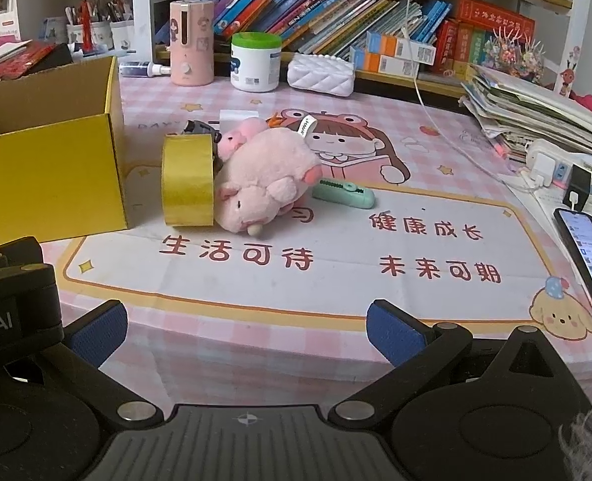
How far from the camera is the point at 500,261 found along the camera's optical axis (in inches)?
14.35

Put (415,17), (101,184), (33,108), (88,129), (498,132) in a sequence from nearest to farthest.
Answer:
(88,129) < (101,184) < (33,108) < (498,132) < (415,17)

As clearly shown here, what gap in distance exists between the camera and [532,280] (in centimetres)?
34.7

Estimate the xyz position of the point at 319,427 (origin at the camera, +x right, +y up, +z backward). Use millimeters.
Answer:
(5, -31, -56)

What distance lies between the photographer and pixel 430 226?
395mm

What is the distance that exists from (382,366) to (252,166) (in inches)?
7.80

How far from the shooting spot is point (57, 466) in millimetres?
38

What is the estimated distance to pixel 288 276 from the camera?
31.6cm

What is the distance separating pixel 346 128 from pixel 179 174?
0.352 metres

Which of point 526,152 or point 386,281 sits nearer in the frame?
point 386,281

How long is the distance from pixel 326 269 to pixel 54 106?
16.24 inches

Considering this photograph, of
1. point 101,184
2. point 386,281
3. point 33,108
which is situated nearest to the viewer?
point 101,184

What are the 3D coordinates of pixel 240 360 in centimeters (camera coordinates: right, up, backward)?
(-4.0, -9.1, -26.8)

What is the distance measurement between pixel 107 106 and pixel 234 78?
0.419 m

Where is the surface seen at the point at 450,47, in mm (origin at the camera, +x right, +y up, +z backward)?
(380, 441, -736)

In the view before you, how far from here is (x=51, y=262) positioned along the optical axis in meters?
0.283

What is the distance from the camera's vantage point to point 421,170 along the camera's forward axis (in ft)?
1.614

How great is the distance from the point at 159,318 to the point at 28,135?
0.181 m

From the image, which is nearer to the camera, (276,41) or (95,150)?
(95,150)

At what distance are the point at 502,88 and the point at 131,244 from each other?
1.936 feet

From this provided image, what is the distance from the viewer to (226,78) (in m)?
0.693

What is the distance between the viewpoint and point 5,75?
525 mm
